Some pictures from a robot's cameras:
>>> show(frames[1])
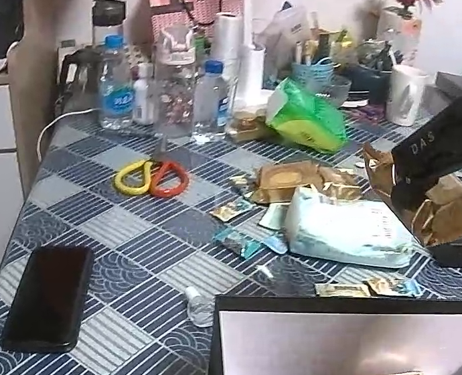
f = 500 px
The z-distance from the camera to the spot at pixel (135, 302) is 52 centimeters.
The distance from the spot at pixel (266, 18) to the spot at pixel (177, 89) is 52 centimeters.
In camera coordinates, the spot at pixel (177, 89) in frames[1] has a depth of 86 centimeters.
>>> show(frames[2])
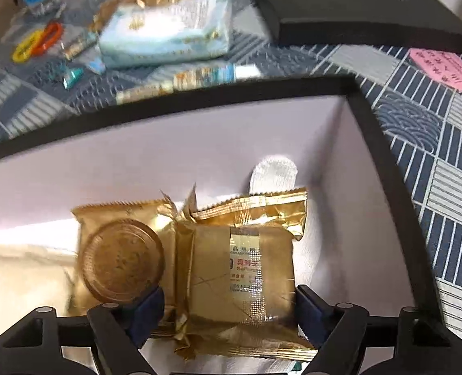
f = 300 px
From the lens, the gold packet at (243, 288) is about 14 centimeters away.
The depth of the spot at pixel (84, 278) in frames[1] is 53 centimeters.
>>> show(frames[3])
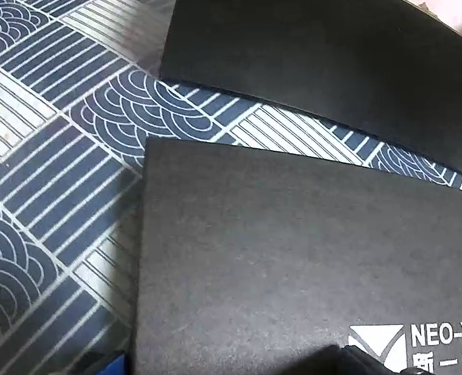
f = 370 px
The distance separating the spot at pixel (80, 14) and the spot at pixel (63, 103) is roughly 10 centimeters.
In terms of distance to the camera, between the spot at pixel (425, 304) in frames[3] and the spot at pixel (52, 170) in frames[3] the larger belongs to the spot at pixel (52, 170) in frames[3].
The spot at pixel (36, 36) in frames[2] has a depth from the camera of 45 centimeters.
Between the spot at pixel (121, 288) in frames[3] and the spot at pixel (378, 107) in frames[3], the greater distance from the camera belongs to the spot at pixel (378, 107) in frames[3].
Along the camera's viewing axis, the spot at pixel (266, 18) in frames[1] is 126 centimeters out.
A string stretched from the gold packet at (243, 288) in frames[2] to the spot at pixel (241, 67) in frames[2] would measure 27 centimeters.
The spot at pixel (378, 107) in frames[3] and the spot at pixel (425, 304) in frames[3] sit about 14 centimeters from each other.
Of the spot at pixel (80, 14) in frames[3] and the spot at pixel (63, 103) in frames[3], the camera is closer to the spot at pixel (63, 103) in frames[3].
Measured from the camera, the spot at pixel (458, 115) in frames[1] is 26 centimeters away.
